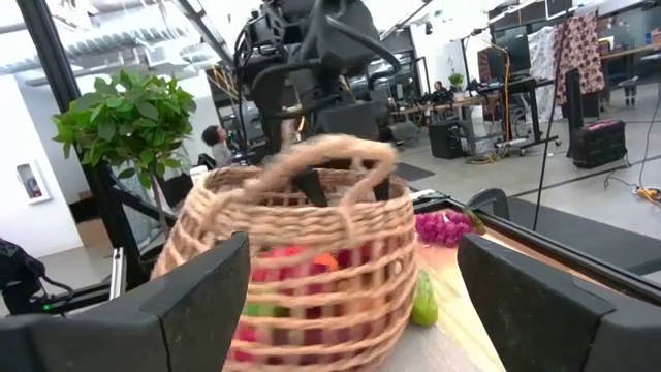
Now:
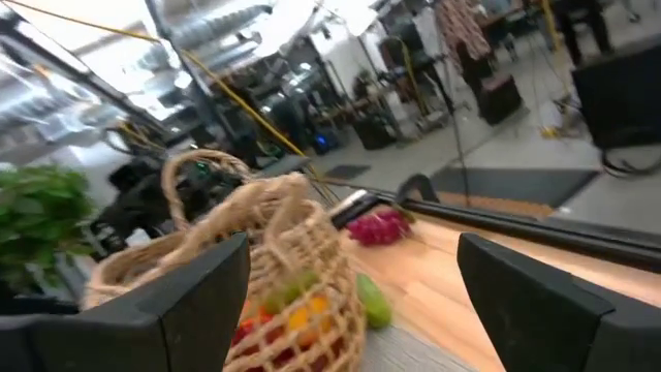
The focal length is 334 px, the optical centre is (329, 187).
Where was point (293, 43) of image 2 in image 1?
[392, 30]
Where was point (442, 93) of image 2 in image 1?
[533, 120]
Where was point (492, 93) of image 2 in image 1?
[590, 134]
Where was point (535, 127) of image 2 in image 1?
[631, 184]
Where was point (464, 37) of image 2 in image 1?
[578, 67]
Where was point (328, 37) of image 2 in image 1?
[429, 32]
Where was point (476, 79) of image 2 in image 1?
[578, 115]
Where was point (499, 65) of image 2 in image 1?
[610, 106]
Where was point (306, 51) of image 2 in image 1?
[402, 41]
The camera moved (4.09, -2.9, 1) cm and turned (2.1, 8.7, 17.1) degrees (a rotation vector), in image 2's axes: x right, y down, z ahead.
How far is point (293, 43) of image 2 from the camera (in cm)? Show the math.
Same point in image 1: (392, 30)
Lens distortion: small
With the camera's turn undone = (392, 30) rotated by (-2.1, -8.7, -17.1) degrees = (295, 42)
Disparity in x = 295 − 293 = 2 px, too small to triangulate
Depth ≈ 515.1 cm
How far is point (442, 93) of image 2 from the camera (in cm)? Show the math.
Same point in image 1: (533, 120)
Lens distortion: small
With the camera's turn undone = (533, 120) rotated by (-2.1, -8.7, -17.1) degrees = (444, 91)
Disparity in x = 444 − 442 = 2 px, too small to triangulate
Depth ≈ 443.7 cm
